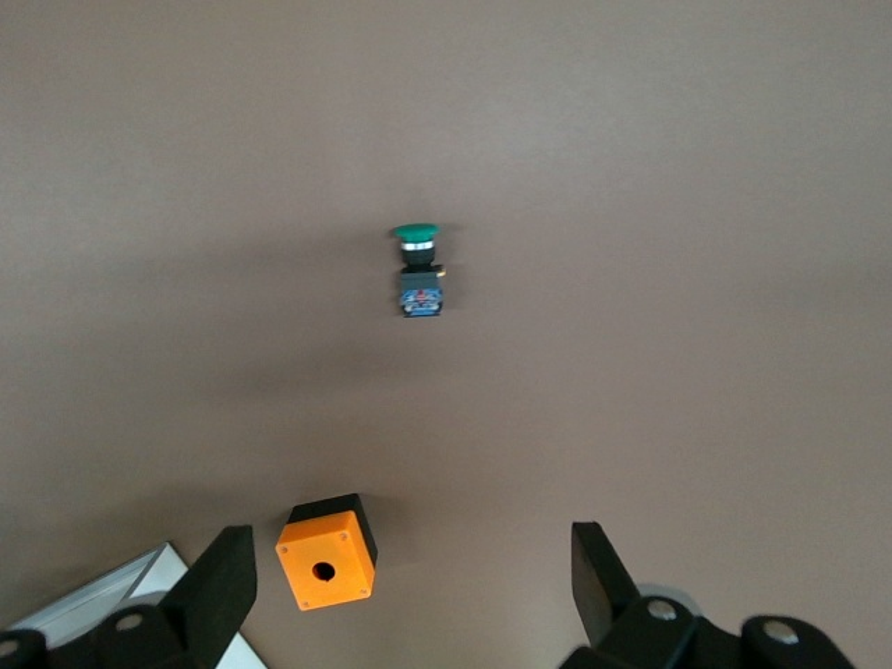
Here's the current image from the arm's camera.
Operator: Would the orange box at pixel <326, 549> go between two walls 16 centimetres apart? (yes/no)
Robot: Yes
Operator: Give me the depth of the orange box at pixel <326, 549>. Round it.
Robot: Approximately 50 centimetres
